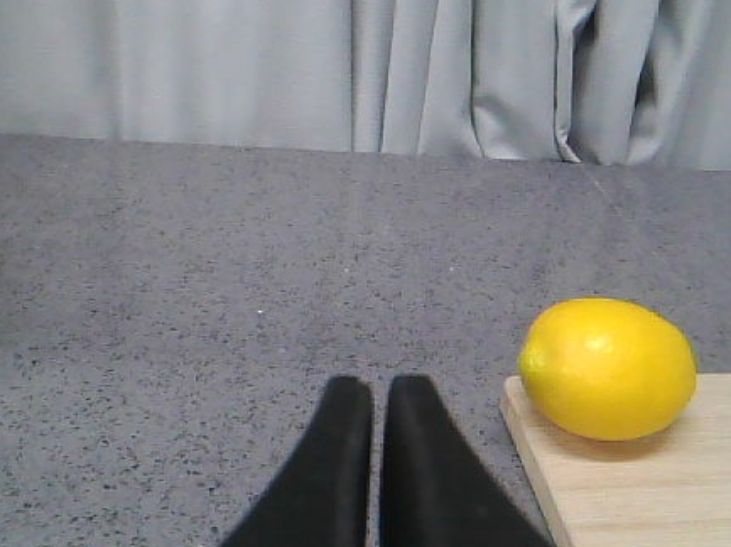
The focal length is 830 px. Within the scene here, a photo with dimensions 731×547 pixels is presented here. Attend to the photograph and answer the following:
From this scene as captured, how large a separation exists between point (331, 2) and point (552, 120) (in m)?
0.22

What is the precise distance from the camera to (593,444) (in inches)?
15.79

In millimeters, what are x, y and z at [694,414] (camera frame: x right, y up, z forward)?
(166, -71, 428)

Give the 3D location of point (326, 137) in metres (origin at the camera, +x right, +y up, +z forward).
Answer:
(-0.034, 0.119, 0.721)

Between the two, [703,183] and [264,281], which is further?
[703,183]

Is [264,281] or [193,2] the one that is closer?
[264,281]

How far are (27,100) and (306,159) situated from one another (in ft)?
0.76

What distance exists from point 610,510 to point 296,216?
1.063ft

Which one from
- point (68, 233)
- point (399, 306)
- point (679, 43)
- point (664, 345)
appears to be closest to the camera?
point (664, 345)

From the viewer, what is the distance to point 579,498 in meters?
0.37

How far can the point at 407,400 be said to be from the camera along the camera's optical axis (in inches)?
4.12

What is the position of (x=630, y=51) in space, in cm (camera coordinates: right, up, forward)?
(22.3, 18.6, 68.5)

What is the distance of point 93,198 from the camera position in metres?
0.61

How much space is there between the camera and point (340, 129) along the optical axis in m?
0.72

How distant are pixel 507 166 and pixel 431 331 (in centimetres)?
27.8

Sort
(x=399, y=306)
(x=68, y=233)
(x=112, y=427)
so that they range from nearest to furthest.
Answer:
(x=112, y=427), (x=399, y=306), (x=68, y=233)

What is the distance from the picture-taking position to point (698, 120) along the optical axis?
76.5 cm

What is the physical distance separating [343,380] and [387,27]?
0.61 meters

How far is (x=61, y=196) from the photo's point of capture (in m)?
0.61

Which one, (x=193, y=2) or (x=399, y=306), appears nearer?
(x=399, y=306)

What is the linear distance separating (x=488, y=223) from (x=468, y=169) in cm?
9.9

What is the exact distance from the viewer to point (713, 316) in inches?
21.42

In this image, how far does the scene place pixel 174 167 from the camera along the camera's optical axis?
0.67 metres
